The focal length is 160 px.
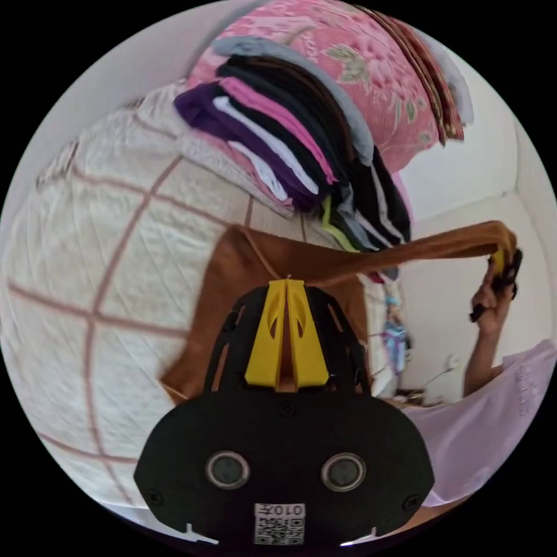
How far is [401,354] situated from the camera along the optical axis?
1088mm

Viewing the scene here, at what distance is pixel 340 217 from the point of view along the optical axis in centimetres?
48.8

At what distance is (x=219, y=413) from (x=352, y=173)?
48.4 centimetres

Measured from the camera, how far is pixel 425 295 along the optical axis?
1.652 metres

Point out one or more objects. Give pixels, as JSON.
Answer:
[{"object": "pink floral pillow", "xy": [371, 69]}]

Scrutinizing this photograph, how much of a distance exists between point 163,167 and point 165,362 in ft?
1.277

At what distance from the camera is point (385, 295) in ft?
3.903

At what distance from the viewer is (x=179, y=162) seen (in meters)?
0.276

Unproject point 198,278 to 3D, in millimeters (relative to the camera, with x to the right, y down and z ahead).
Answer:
(-146, -12, 267)

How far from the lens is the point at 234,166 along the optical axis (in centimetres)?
32.3

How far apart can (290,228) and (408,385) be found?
2.396 metres

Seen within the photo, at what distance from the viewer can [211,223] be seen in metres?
0.308

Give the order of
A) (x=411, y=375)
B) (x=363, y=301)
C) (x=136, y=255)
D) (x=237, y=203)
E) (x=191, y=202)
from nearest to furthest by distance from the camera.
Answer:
(x=136, y=255) → (x=191, y=202) → (x=237, y=203) → (x=363, y=301) → (x=411, y=375)

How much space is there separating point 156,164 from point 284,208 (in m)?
0.367

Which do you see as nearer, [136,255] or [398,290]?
[136,255]

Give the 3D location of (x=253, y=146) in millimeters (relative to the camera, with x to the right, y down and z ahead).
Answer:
(-58, -299, 274)

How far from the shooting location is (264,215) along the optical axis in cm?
43.0

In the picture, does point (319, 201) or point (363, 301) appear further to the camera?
point (363, 301)
